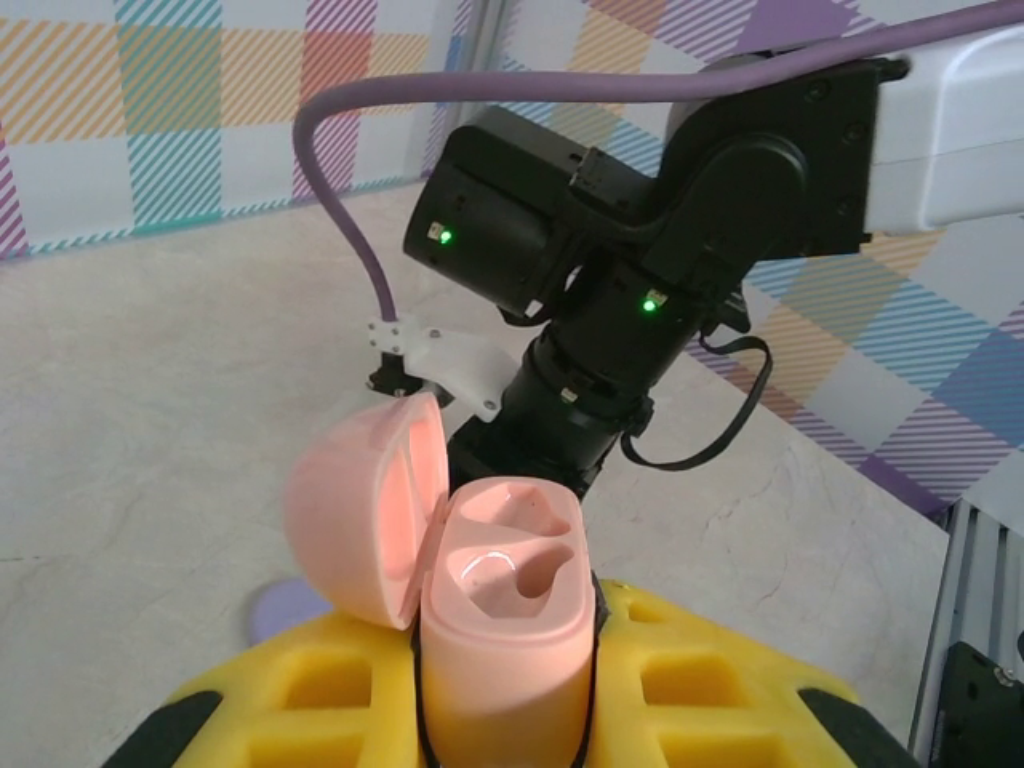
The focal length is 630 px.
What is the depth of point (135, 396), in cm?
43.1
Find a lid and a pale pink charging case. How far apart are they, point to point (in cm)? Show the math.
Lid: pixel (368, 492), depth: about 7.0 cm
Pale pink charging case: pixel (492, 560), depth: about 7.8 cm
Gap across the image: about 1.7 cm
Depth gap = 7.8 - 7.0 = 0.8 cm
Straight-line distance = sqrt(gap across the image^2 + depth gap^2) = sqrt(1.7^2 + 0.8^2) = 1.9 cm
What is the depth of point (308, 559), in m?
0.07
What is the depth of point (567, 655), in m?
0.06
